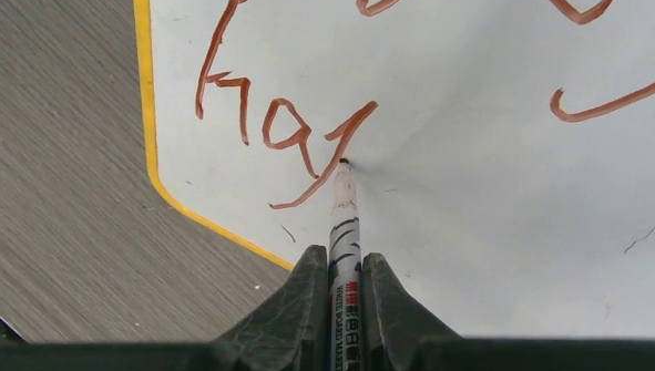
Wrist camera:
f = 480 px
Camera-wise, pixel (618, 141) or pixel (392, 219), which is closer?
Pixel (618, 141)
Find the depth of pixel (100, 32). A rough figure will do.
281 millimeters
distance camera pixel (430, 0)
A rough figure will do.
132 millimeters
